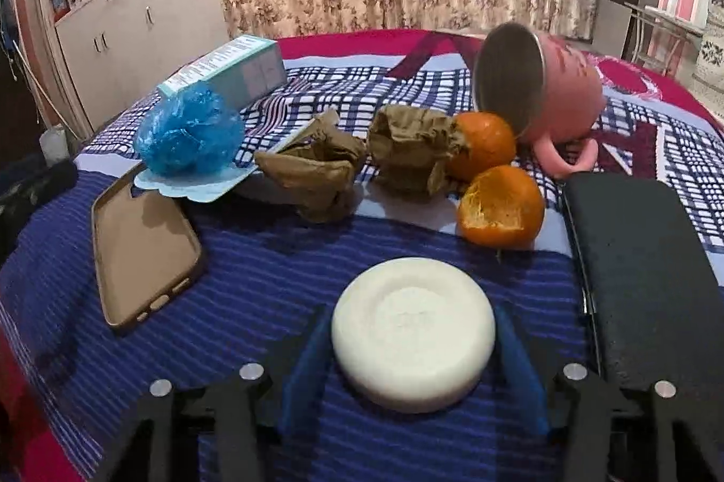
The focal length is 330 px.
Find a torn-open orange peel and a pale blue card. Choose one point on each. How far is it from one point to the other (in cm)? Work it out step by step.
Torn-open orange peel: at (501, 207), depth ≈ 14.0 cm
Pale blue card: at (196, 186), depth ≈ 16.5 cm
Gap in the image plane ≈ 16.7 cm
Depth gap = 16.5 - 14.0 = 2.5 cm
Straight-line distance = √(gap in the image plane² + depth gap²) = √(16.7² + 2.5²) = 16.9 cm
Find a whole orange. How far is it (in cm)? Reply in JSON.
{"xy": [482, 146], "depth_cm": 16.1}
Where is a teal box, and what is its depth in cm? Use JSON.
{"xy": [223, 71], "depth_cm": 21.6}
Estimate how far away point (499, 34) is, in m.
0.183
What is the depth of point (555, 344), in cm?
11.6
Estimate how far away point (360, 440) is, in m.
0.094
